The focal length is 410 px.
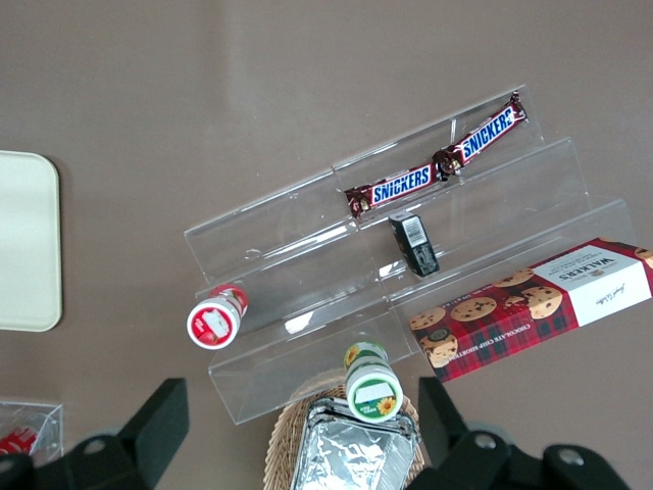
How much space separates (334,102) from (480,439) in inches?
20.47

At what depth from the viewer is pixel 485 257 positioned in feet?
1.895

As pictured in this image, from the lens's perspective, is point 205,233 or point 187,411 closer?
point 187,411

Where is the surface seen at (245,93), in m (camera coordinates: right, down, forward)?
(-0.120, -0.204, 0.556)

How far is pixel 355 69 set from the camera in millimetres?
554

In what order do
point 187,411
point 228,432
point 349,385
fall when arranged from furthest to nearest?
point 228,432 → point 349,385 → point 187,411

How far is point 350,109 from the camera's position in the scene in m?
0.562

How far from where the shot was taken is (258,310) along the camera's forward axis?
0.592m

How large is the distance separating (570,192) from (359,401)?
446 millimetres

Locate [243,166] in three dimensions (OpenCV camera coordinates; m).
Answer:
(-0.125, -0.105, 0.566)

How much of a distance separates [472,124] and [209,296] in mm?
417

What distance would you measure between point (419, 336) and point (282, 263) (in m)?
0.232

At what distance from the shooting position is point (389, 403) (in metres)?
0.351

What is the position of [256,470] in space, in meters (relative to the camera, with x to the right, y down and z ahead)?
(-0.119, 0.357, 0.636)

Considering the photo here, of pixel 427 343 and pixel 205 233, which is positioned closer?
pixel 427 343

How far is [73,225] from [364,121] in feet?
1.418

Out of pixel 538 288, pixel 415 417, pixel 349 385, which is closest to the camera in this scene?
pixel 349 385

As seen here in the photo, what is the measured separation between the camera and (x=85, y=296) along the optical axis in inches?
23.11

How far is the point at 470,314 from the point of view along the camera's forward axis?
0.424m

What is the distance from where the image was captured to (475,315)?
41.6 cm

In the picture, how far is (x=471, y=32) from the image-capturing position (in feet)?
1.815

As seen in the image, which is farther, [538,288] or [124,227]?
[124,227]

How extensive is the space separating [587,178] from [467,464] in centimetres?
61.8
